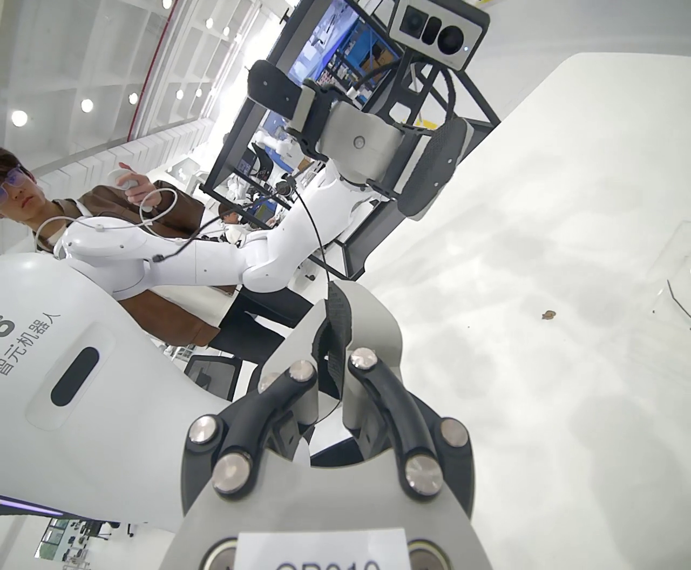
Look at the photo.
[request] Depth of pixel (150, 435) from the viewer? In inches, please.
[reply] 12.5 inches
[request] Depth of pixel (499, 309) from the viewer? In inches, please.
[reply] 13.2 inches
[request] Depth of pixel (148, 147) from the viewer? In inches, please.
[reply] 151.4 inches
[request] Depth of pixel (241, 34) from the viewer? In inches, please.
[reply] 157.2 inches
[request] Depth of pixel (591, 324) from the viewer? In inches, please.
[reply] 9.7 inches
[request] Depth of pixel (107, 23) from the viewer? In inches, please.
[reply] 92.8 inches
